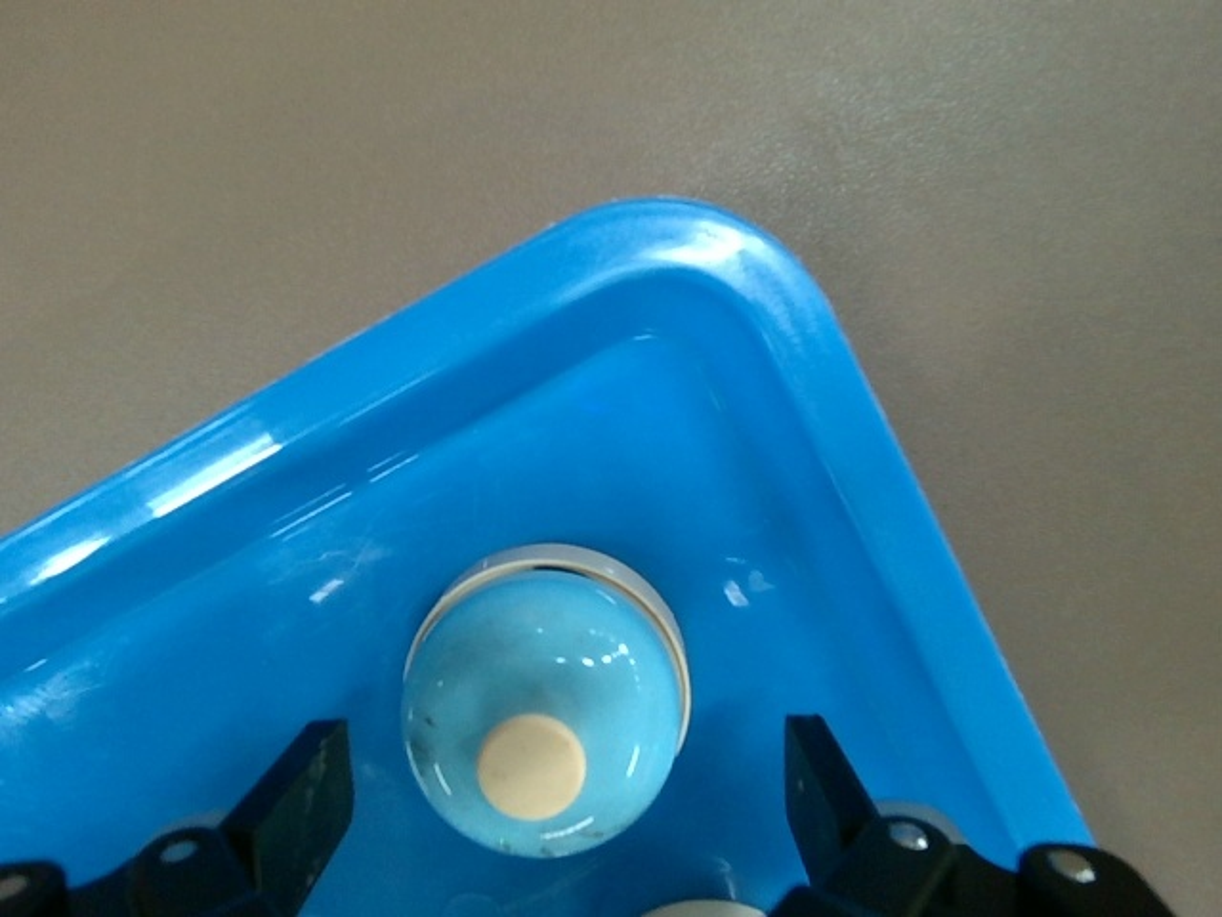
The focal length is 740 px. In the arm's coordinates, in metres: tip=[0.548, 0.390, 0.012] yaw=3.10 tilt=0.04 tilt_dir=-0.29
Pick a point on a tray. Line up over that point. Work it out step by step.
Tray: pixel (638, 390)
Spot straight below the gripper: (566, 730)
Gap right in the picture ≈ 0.016 m
Gap up in the picture ≈ 0.075 m
Picture right, in the arm's axes = (cos(yaw), sin(yaw)) = (cos(3.10), sin(3.10)) = (-0.999, 0.042)
Picture up, in the arm's axes = (-sin(yaw), cos(yaw)) = (-0.042, -0.999)
Move = gap right · picture right + gap up · picture up = 0.016 · (-0.999, 0.042) + 0.075 · (-0.042, -0.999) = (-0.019, -0.074) m
New position = tip + move = (0.548, 0.390) + (-0.019, -0.074) = (0.529, 0.316) m
Length of the move = √((-0.019)² + (-0.074)²) = 0.076 m
Already lined up (within 0.02 m)? 0.076 ≥ 0.02, so no
